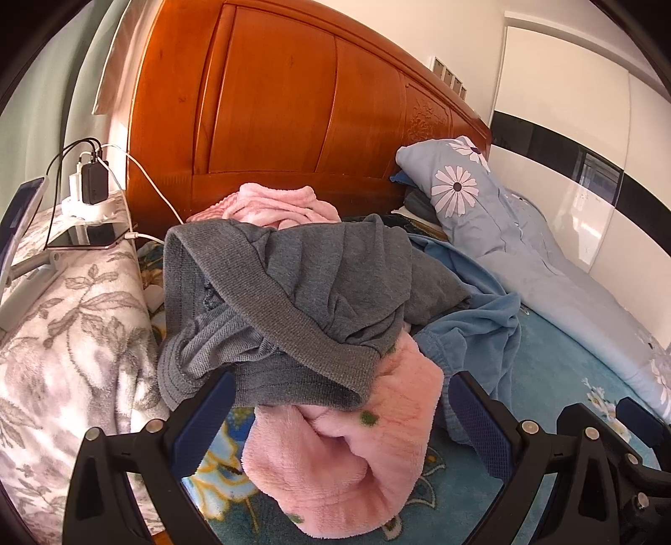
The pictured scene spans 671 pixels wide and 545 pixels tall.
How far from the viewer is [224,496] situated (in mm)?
124

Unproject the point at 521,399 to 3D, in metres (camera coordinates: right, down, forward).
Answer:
(0.242, 0.139, 0.259)

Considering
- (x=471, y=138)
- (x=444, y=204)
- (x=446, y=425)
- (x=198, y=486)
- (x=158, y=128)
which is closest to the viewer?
(x=198, y=486)

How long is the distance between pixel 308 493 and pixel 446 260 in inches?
19.06

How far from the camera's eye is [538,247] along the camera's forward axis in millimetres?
765

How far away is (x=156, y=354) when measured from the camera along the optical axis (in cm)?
15.1

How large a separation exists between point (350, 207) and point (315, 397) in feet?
2.09

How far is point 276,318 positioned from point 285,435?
7.6 cm

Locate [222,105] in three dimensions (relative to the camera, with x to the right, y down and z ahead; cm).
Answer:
(-20.9, -33.9, 33.1)

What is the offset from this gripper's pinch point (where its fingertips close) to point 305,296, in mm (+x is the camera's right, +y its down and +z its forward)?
(-24, -34, 51)

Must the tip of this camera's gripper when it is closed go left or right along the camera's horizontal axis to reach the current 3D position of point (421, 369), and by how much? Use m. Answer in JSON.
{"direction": "right", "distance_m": 0.061}

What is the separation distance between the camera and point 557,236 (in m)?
1.26

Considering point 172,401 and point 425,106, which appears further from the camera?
point 425,106

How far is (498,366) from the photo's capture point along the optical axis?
26.1cm

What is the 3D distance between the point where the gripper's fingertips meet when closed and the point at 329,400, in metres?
0.04

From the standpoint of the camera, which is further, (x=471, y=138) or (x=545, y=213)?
(x=545, y=213)

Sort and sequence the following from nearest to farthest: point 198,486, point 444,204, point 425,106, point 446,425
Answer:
point 198,486, point 446,425, point 444,204, point 425,106

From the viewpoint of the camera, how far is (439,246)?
19.96 inches

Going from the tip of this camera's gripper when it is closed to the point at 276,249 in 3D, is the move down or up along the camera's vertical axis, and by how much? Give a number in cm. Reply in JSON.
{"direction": "up", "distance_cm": 6.9}

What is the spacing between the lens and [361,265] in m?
0.22

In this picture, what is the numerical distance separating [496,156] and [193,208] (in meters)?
1.93

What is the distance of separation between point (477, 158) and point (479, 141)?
684 millimetres

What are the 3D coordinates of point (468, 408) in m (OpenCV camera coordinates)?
(0.050, 0.045, 0.085)

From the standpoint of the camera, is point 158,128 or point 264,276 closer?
point 264,276

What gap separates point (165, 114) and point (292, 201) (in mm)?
305

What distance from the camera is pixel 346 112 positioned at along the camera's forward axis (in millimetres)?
509

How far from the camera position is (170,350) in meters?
0.15
